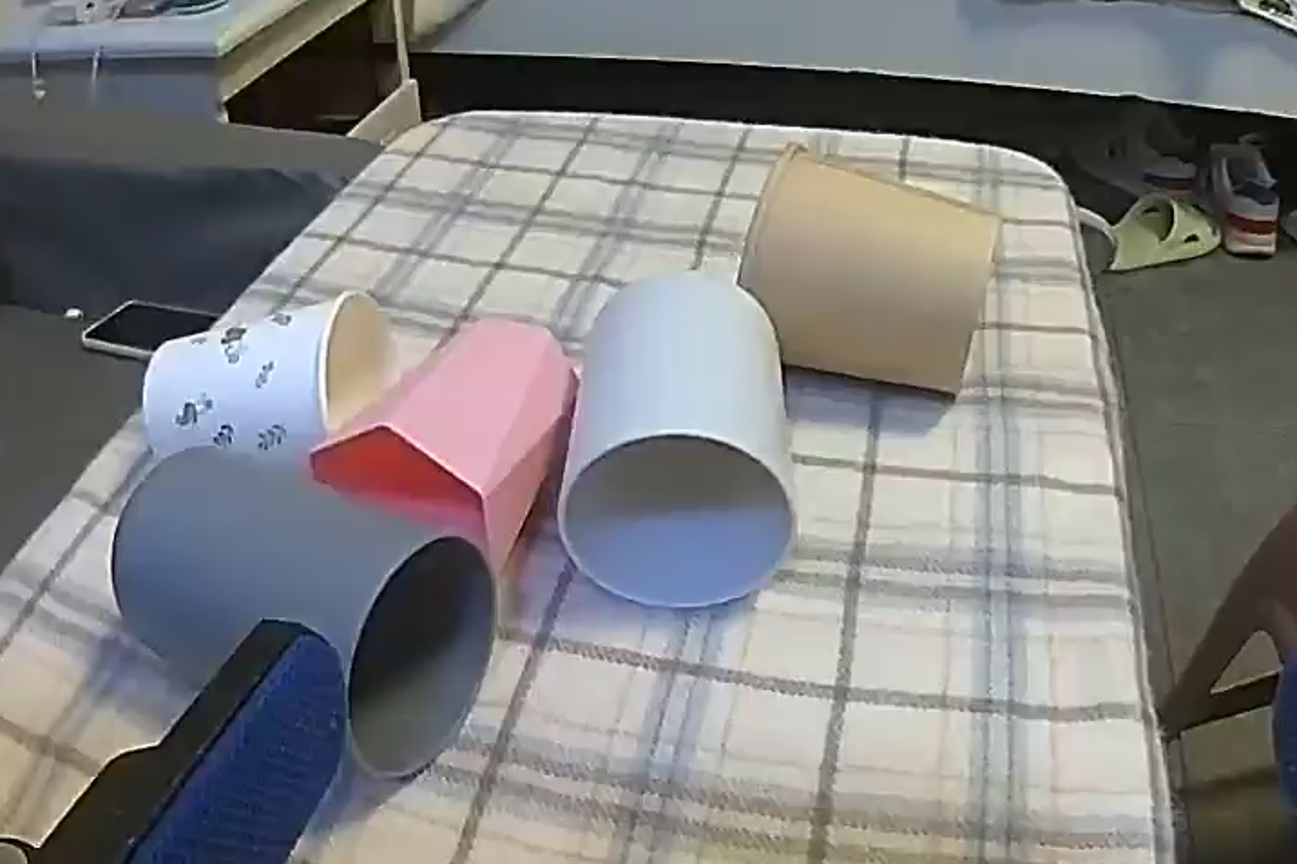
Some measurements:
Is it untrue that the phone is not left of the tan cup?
yes
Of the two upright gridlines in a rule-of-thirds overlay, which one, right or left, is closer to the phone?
left
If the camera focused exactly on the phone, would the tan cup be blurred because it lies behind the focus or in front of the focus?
in front of the focus
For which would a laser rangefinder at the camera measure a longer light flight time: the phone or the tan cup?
the phone
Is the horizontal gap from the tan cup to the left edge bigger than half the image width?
yes
